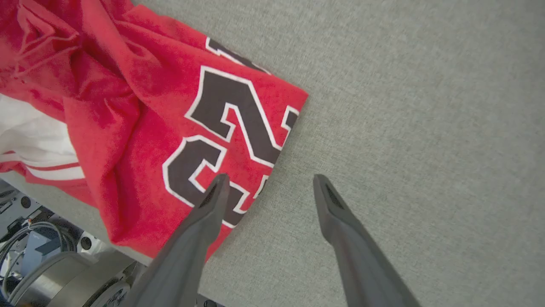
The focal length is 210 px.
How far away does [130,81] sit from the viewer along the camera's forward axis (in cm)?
12.4

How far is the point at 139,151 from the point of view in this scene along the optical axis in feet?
0.445

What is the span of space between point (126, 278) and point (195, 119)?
0.397 m

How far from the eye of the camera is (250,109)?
13.2 cm

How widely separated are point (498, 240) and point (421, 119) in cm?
11.5

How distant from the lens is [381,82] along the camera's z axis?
144 millimetres

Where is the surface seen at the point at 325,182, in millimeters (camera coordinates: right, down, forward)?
(24, 13, 95)

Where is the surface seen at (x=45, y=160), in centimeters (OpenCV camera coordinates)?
(-17.0, 0.6, 15.0)

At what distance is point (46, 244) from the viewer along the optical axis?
358 mm

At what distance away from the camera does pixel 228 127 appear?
134 millimetres

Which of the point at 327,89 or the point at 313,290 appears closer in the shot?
the point at 327,89

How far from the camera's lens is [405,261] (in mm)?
157

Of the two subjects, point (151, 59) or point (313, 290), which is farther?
point (313, 290)

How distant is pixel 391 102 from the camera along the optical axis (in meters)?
0.144

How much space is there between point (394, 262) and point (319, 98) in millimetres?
137

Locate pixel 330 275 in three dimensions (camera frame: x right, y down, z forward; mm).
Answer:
(47, 98, 165)

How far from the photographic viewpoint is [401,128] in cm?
14.5

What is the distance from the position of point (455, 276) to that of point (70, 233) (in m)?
0.592

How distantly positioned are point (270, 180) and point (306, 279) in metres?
0.087

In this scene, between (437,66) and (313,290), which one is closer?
(437,66)

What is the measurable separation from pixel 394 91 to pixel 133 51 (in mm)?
173
